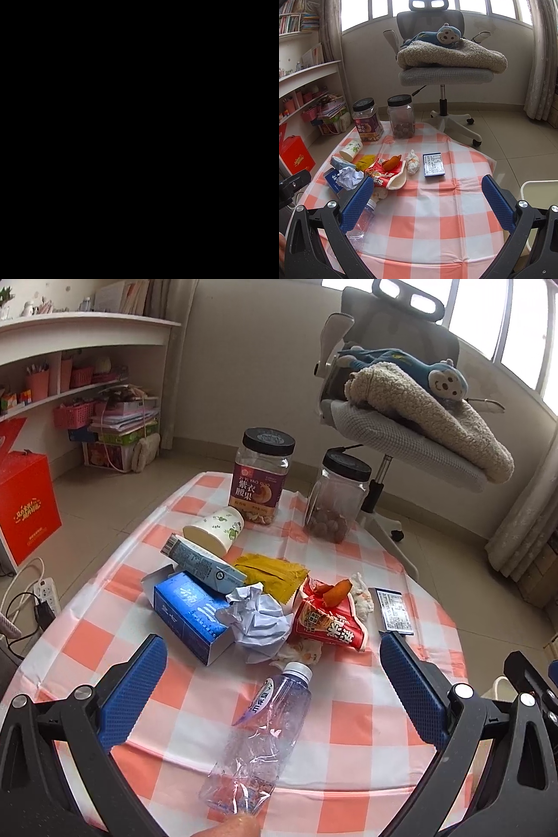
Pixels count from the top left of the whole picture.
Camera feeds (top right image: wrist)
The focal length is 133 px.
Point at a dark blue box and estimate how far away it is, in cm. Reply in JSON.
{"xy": [434, 165], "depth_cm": 37.7}
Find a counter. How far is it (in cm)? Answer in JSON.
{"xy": [450, 214], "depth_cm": 26.6}
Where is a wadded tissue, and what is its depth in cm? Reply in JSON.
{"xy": [413, 163], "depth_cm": 37.7}
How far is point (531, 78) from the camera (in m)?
0.921
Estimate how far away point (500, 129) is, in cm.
101.5
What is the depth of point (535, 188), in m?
0.289
